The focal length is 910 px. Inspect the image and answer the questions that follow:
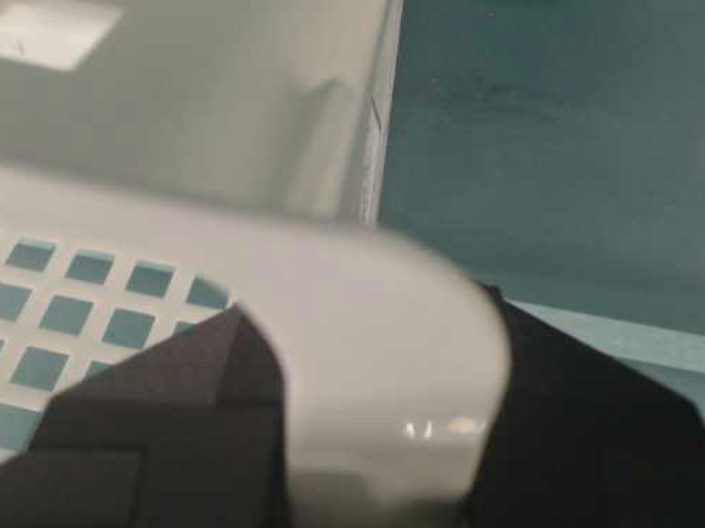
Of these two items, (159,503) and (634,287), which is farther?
(634,287)

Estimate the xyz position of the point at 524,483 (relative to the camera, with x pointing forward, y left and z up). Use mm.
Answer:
(91, -17, -22)

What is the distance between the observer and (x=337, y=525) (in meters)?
0.097

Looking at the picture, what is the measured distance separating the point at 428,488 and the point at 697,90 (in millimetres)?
137

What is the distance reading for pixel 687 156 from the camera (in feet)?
0.681

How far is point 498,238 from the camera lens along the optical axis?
0.778 ft

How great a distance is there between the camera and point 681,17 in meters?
0.188

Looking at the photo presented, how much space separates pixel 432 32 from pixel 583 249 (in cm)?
7.0

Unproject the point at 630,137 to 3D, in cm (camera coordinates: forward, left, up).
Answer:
(20.7, -6.3, 2.9)

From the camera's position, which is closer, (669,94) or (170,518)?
(170,518)

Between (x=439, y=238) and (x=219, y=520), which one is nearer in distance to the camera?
(x=219, y=520)

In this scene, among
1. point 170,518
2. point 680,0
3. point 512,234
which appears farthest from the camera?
point 512,234

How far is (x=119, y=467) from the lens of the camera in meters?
0.090

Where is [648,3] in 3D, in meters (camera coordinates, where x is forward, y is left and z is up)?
(0.188, -0.061, 0.053)

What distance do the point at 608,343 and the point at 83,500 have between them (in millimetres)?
192

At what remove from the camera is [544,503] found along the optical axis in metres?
0.089

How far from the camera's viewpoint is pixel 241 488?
89mm

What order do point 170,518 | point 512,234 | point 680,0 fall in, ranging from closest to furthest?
point 170,518, point 680,0, point 512,234

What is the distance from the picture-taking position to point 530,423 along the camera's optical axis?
0.321 feet

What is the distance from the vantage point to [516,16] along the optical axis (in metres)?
0.196

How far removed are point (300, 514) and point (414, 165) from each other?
143mm
